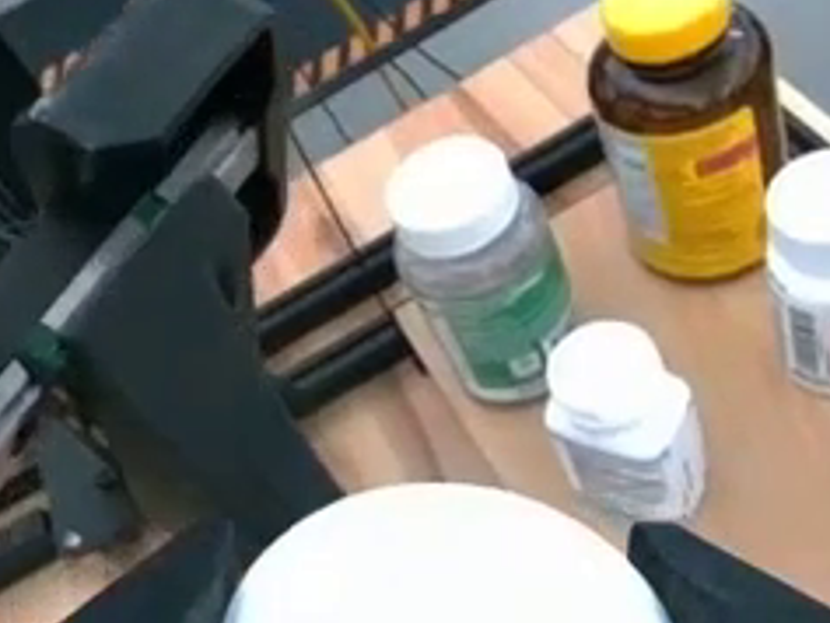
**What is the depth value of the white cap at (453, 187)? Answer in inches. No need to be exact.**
18

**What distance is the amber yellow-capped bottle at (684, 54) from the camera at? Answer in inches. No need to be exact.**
17

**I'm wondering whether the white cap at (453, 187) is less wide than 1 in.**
No.

